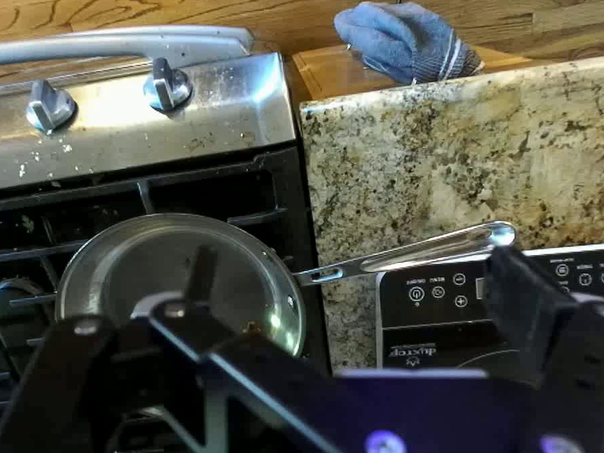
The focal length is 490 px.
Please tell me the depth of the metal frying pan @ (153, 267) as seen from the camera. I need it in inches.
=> The metal frying pan @ (153, 267) sits 21.0 in from the camera.
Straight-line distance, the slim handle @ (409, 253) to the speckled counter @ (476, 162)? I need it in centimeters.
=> The slim handle @ (409, 253) and the speckled counter @ (476, 162) sit about 14.7 cm from each other.
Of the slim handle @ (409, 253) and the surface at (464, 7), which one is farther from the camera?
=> Of the surface at (464, 7) and the slim handle @ (409, 253), the one with the larger depth is the surface at (464, 7).
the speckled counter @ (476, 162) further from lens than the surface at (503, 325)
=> Yep
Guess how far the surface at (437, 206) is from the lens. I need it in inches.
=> The z-distance from the camera to the surface at (437, 206) is 22.6 in.
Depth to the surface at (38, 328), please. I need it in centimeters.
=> The distance from the camera to the surface at (38, 328) is 58.9 cm.
